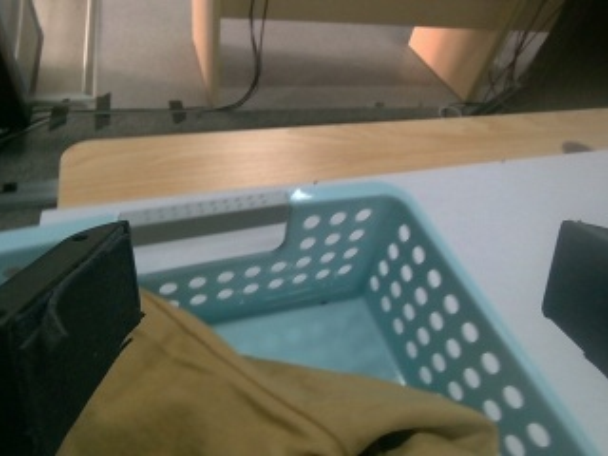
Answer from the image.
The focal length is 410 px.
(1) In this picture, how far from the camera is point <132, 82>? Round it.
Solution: 65 in
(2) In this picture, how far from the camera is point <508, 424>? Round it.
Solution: 7 in
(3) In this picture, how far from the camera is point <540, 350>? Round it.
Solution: 11 in
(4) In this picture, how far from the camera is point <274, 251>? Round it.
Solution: 9 in
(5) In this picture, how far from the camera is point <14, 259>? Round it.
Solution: 6 in
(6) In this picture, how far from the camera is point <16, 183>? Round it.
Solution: 46 in
